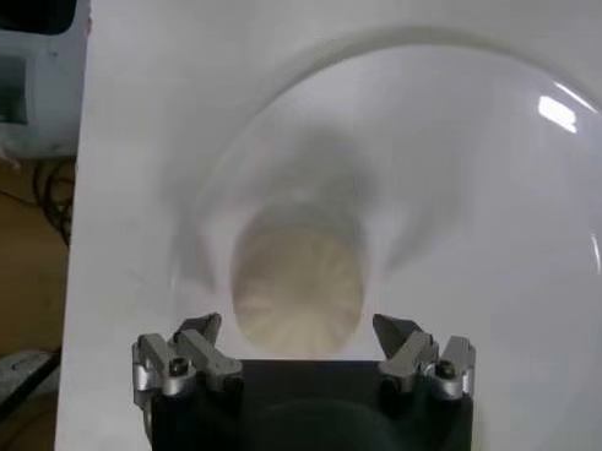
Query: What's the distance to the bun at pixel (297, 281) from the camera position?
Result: around 250 mm
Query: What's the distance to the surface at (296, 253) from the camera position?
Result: around 251 mm
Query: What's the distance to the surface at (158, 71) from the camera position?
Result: around 251 mm
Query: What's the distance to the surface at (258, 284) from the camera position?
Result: around 249 mm
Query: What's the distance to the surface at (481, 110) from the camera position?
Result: around 256 mm
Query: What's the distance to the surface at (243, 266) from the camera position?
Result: around 251 mm
